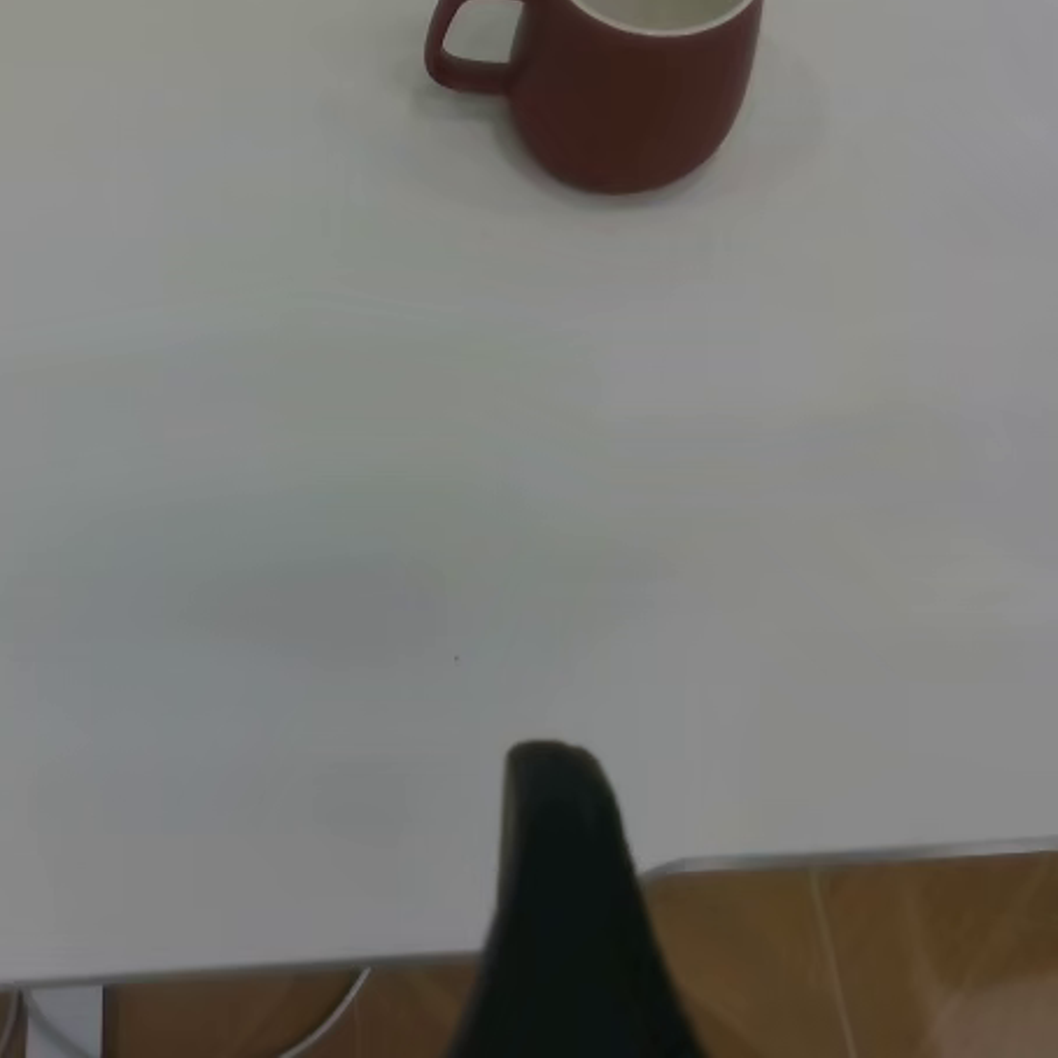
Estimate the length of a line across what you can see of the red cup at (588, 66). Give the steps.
Physical size ≈ 12.5 cm
Endpoints: (427, 66), (749, 66)
Apparent size = 749 − 427 = 322 px
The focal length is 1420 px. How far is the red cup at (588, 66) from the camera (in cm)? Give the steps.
Distance from the camera = focal length × physical size / apparent size = 1420 × 12.5 / 322 = 55.1 cm
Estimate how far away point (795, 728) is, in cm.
48.3
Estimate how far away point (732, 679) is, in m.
0.490
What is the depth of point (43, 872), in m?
0.459
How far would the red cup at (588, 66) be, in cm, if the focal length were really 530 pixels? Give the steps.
Distance from the camera = focal length × physical size / apparent size = 530 × 12.5 / 322 = 20.6 cm
